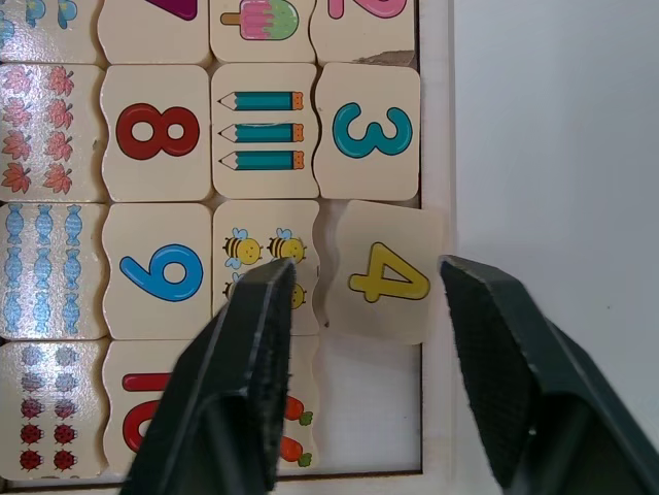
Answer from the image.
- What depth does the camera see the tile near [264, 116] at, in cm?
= 10.4
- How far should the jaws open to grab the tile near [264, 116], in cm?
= 2.8
